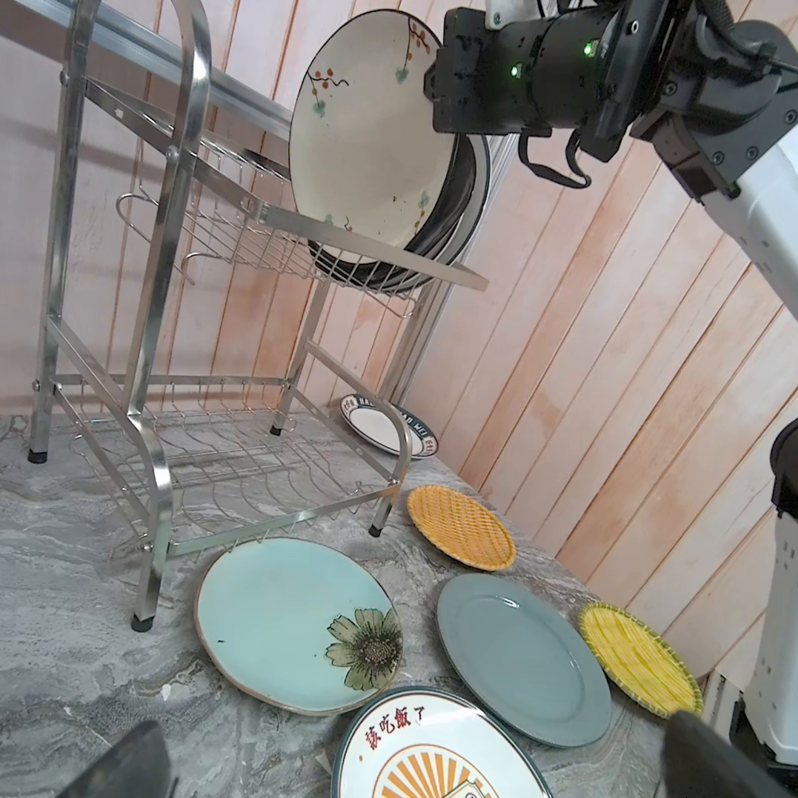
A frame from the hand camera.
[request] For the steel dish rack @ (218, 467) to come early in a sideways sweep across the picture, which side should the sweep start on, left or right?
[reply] left
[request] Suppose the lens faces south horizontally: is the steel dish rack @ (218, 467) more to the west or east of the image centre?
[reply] east
